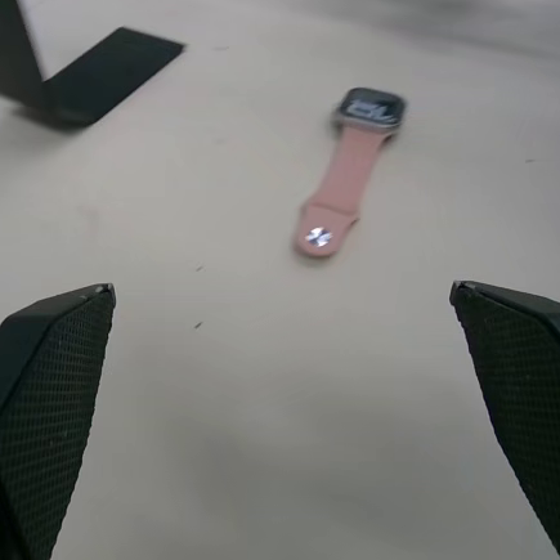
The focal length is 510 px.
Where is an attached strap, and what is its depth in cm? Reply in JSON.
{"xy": [340, 191], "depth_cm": 25.1}
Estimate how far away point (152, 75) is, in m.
0.324
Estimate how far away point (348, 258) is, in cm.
22.3
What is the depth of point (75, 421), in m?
0.080
